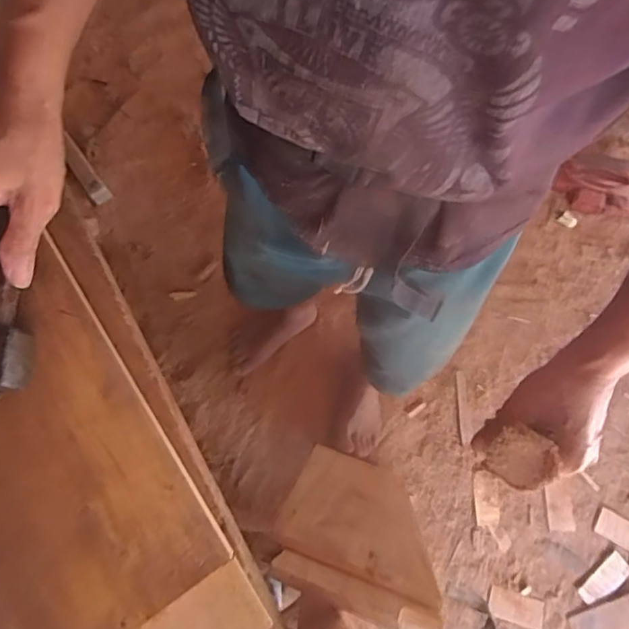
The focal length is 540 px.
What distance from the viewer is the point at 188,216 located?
4.180 ft

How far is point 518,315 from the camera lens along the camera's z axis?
1.31 meters

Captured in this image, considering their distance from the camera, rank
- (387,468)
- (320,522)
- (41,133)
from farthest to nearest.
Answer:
1. (387,468)
2. (320,522)
3. (41,133)

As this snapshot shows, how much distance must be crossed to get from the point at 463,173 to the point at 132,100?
48.15 inches

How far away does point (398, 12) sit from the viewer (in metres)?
0.20

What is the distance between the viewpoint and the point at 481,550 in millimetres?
1144

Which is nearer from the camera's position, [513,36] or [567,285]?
[513,36]

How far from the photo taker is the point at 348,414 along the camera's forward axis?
115.5 cm

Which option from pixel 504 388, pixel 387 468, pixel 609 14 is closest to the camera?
pixel 609 14

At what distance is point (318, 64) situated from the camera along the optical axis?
0.24 metres

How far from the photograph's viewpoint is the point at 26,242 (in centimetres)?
36.5

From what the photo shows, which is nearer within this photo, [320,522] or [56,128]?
[56,128]

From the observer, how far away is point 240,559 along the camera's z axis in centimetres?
45.1

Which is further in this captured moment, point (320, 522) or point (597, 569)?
point (597, 569)

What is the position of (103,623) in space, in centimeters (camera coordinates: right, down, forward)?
(-15.3, 22.2, 39.7)

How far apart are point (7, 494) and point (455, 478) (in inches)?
37.86

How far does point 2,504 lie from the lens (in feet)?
1.33

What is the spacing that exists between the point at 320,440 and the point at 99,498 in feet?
2.66

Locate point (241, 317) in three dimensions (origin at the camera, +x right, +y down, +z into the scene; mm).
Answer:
(-169, 6, 1236)

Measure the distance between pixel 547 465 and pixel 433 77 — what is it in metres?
0.34

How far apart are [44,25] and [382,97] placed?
0.792 ft

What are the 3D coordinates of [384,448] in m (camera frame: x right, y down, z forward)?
(0.148, 0.284, 1.173)

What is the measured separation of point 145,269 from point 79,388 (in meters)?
0.82
